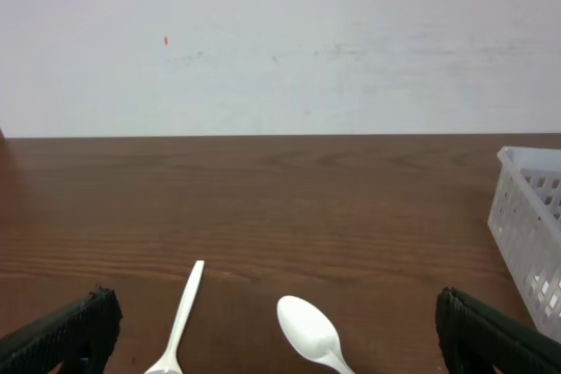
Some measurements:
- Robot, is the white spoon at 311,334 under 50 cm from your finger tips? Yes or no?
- Yes
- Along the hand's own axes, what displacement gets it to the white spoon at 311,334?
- 3.0 cm right, 15.0 cm down, 11.9 cm forward
